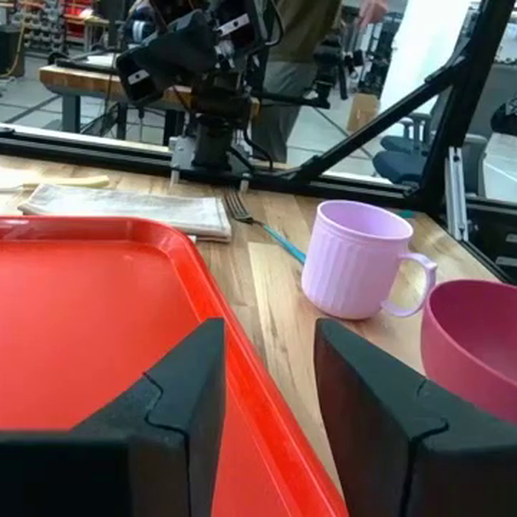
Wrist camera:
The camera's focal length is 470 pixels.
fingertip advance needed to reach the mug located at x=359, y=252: 280 millimetres
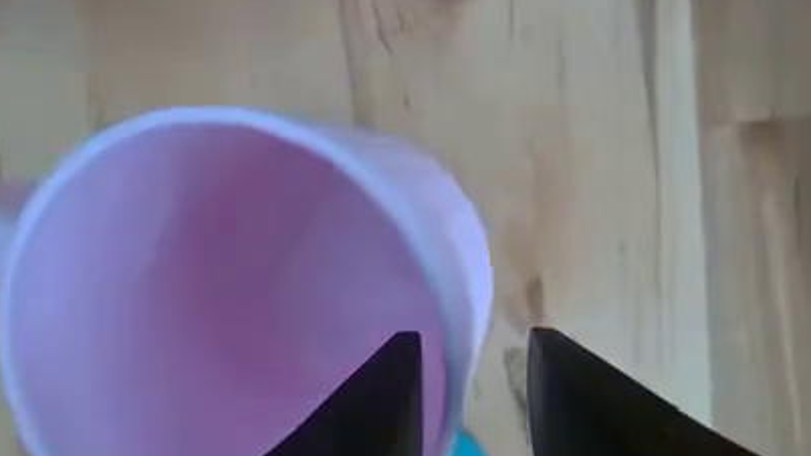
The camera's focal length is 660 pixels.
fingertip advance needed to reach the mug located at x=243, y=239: 62 millimetres
